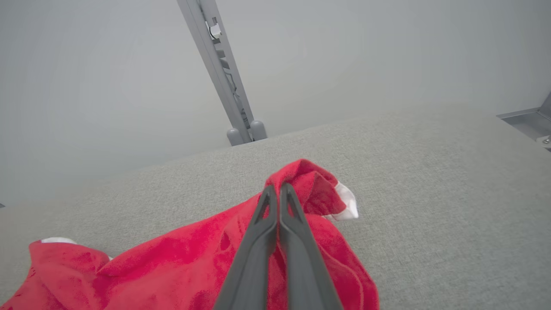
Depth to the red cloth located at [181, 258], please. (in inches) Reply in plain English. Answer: The red cloth located at [181, 258] sits about 7.1 inches away.
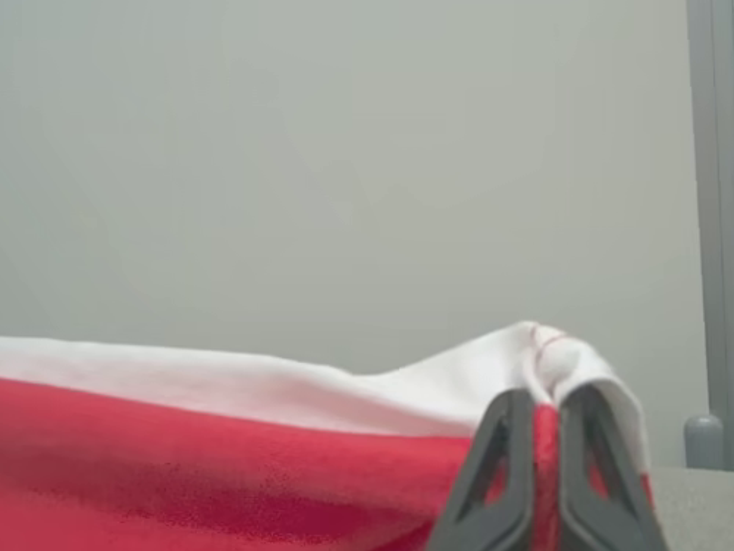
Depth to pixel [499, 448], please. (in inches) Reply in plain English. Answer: Pixel [499, 448] sits about 3.5 inches away.
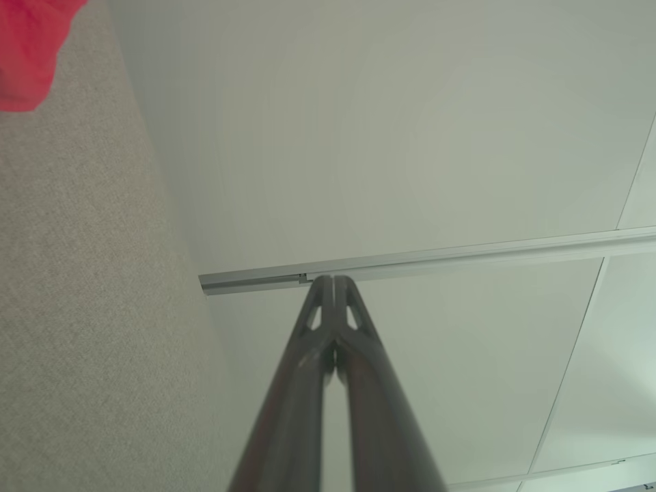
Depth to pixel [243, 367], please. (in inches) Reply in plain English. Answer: Pixel [243, 367] sits about 35.0 inches away.
